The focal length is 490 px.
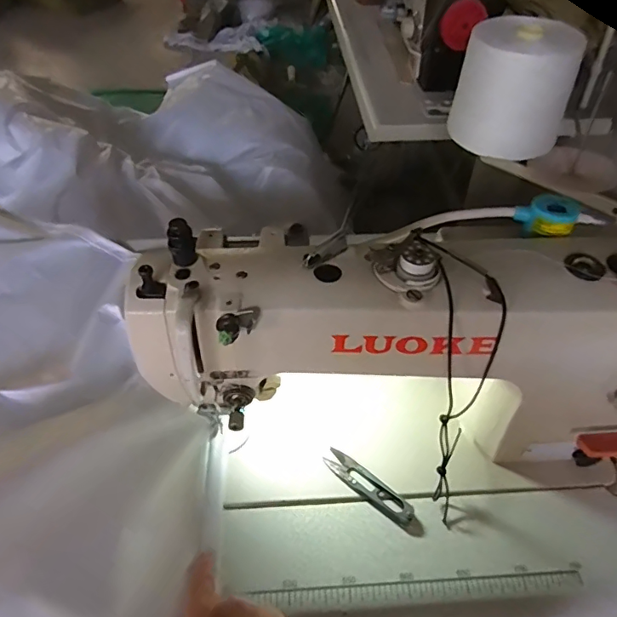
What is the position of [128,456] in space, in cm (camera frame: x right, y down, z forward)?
(-15.9, 13.1, 44.1)

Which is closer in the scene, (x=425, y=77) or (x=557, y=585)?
(x=557, y=585)

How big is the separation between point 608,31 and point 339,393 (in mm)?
1011

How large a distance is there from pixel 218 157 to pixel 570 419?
4.327 feet

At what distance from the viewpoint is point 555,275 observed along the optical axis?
0.377 meters

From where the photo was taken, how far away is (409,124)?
1037 mm

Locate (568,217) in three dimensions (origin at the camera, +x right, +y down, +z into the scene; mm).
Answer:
(225, -79, 418)

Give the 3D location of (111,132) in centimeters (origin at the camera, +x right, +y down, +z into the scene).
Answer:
(-63.8, -57.2, 161.6)

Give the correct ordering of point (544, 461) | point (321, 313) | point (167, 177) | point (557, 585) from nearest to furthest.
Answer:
point (321, 313), point (557, 585), point (544, 461), point (167, 177)

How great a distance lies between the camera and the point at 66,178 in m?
1.084

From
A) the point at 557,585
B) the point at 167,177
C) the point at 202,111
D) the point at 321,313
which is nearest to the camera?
the point at 321,313

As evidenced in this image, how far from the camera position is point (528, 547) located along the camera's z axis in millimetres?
447

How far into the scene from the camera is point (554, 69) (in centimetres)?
64.8

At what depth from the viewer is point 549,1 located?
0.994 metres

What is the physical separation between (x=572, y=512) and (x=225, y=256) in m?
0.407

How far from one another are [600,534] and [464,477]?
0.133 meters

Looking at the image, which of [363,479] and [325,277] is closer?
[325,277]

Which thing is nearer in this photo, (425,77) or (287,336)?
(287,336)

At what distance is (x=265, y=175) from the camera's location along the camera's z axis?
1464 mm

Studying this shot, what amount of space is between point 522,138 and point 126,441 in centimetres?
66.1

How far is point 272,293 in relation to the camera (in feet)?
1.185

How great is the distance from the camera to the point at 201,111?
5.350ft

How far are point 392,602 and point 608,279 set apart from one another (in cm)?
31.9
